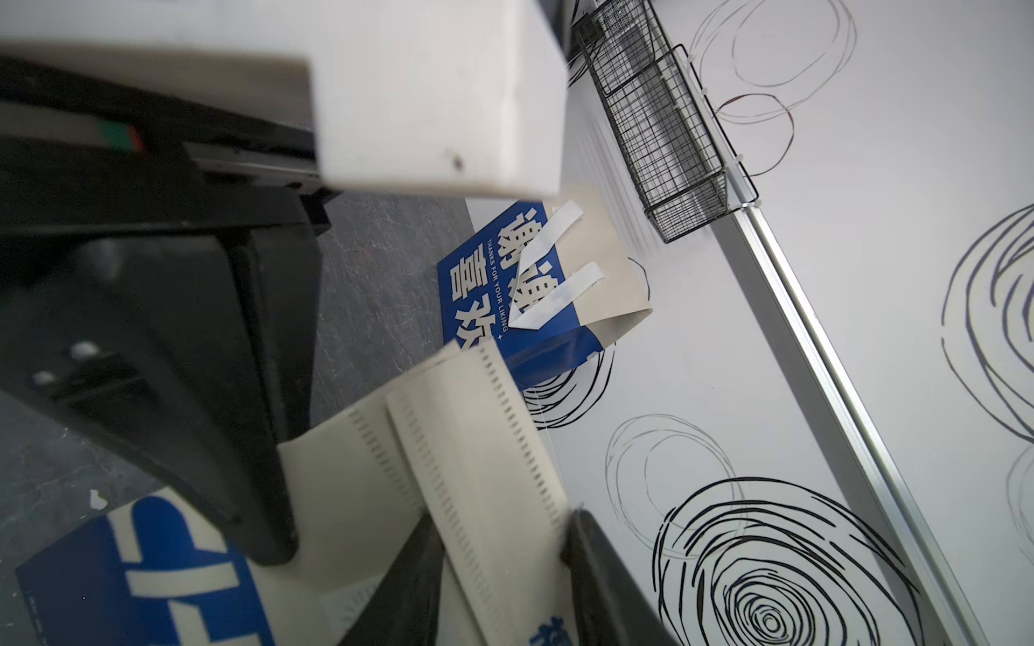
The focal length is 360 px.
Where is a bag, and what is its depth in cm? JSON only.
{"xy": [554, 315], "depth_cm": 41.2}
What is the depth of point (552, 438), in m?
0.660
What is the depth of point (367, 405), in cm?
8.6
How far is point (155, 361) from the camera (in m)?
0.069
